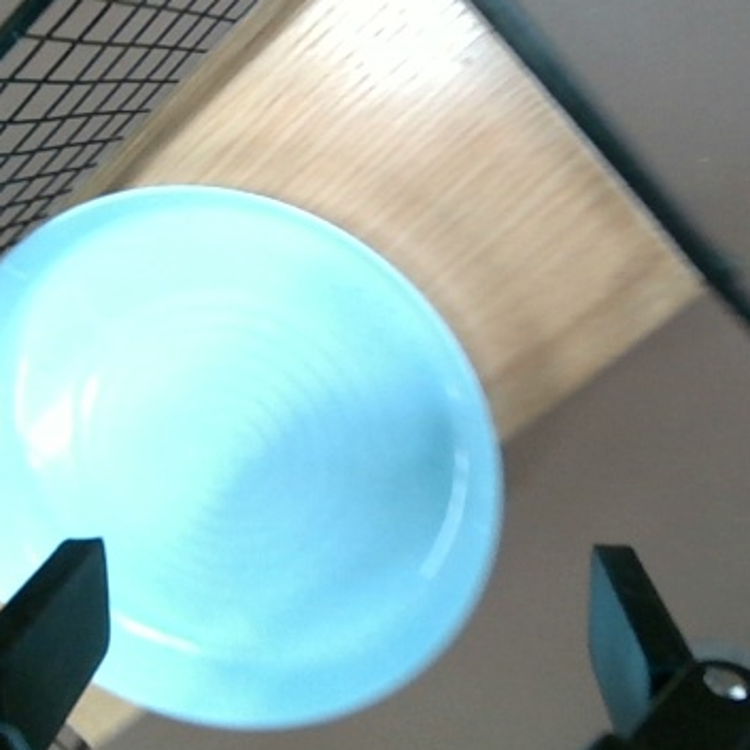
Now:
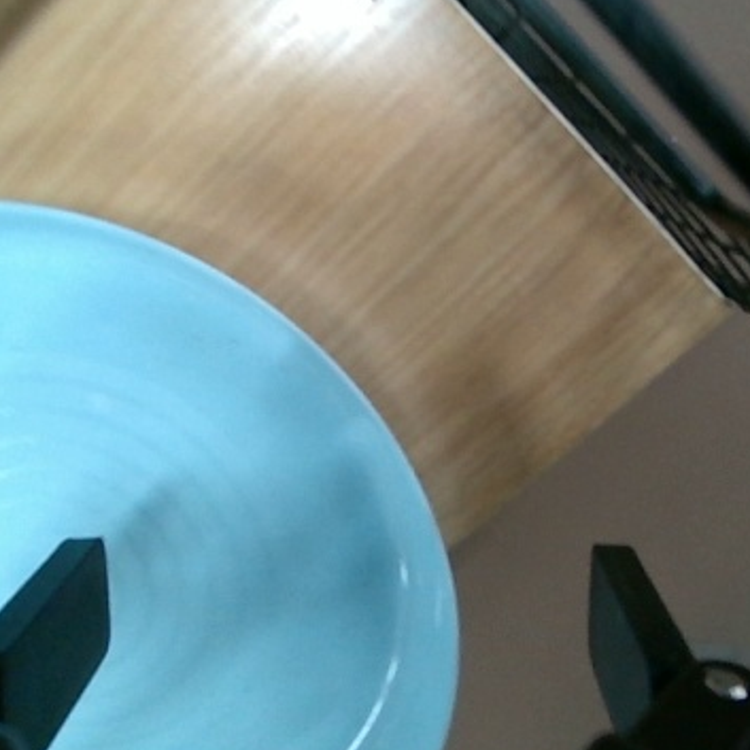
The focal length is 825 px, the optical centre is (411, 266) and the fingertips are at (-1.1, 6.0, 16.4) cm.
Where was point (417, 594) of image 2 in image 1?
[472, 475]
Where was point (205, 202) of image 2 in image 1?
[346, 195]
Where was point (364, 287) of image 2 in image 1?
[450, 258]
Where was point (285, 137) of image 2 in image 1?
[402, 154]
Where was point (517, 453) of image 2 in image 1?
[550, 380]
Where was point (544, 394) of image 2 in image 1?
[571, 339]
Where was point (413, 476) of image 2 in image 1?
[478, 391]
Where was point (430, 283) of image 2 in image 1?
[495, 258]
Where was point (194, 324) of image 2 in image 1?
[333, 277]
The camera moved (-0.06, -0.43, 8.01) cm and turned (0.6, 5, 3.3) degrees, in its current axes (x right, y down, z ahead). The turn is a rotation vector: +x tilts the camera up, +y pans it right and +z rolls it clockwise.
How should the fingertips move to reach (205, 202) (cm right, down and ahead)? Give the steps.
In image 1: (346, 195)
Lens distortion: small
Without the rotation = (346, 195) rotated by (-0.6, -5, -3.3) degrees = (269, 209)
Parallax in x = 269 - 205 = 64 px
Pixels from centre = 269 - 411 = -142 px
Depth = (focal length * move right - pixels from centre * move ahead) / parallax = (825 * (-0.06) - (-142) * 8.01) / 64 = (-49.5 - (-1137.42)) / 64 = 1087.92 / 64 = 17.0 cm
Right of the camera = (x - centre x) * depth / focal length = (205 - 411) * 17.0 / 825 = -4.2 cm
Down from the camera = (y - centre y) * depth / focal length = (202 - 266) * 17.0 / 825 = -1.3 cm
Offset = (right, down, depth) - fingertips = (-4.2, -1.3, 17.0) - (-1.1, 6.0, 16.4) = (-3.1, -7.3, 0.6) cm
Would closing now pinch that exact spot? no
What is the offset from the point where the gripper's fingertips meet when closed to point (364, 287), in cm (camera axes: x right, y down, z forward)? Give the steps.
In image 1: (450, 258)
Lens distortion: small, but there's too little parallax to triangulate reliably
Depth ~ 17.2 cm
Right of the camera = (x - centre x) * depth / focal length = (364 - 411) * 17.2 / 825 = -1.0 cm
Down from the camera = (y - centre y) * depth / focal length = (287 - 266) * 17.2 / 825 = 0.4 cm
Offset = (right, down, depth) - fingertips = (-1.0, 0.4, 17.2) - (-1.1, 6.0, 16.4) = (0.1, -5.6, 0.8) cm
Would closing now pinch that exact spot? no
